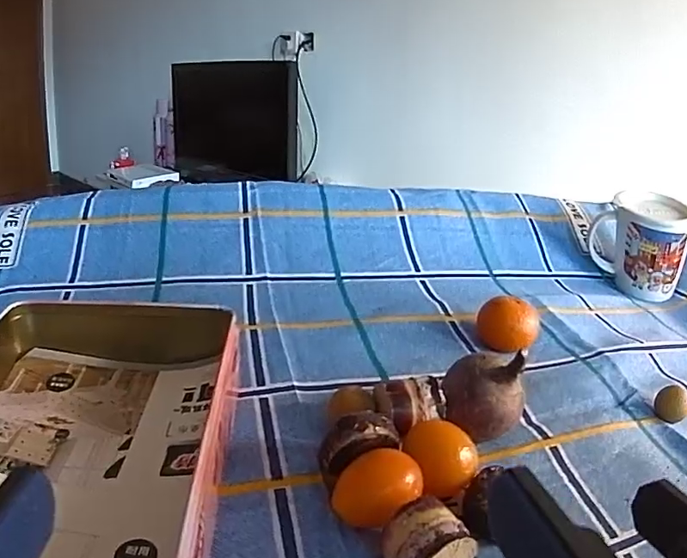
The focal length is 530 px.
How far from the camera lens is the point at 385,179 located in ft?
5.510

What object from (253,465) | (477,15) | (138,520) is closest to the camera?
(138,520)

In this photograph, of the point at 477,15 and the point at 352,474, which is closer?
the point at 352,474

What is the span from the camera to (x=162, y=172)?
223.2 centimetres

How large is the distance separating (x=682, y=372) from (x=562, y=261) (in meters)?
0.204

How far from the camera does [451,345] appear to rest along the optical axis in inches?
14.95

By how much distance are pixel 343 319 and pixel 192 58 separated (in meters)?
2.267

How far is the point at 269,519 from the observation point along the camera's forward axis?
21.2 cm

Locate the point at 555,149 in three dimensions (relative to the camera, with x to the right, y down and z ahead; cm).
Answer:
(56.1, -34.2, 127.2)

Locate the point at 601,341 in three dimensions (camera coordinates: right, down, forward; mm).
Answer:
(213, 47, 392)

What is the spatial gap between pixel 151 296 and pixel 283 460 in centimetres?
21.5

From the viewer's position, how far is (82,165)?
141.64 inches

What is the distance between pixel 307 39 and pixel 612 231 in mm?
1490

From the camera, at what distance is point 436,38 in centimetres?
141.0

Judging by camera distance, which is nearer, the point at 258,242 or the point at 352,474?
the point at 352,474

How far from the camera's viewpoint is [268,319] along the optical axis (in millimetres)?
388

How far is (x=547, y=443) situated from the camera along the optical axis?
27.5 centimetres

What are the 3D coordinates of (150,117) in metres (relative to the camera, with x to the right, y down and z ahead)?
(-1.037, -0.910, 2.664)

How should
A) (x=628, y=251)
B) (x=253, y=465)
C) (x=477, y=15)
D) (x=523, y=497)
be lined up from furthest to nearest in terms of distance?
1. (x=477, y=15)
2. (x=628, y=251)
3. (x=253, y=465)
4. (x=523, y=497)

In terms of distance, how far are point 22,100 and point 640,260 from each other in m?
4.524

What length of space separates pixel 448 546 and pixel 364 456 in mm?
60

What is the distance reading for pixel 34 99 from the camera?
3.689 meters

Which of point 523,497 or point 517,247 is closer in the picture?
point 523,497
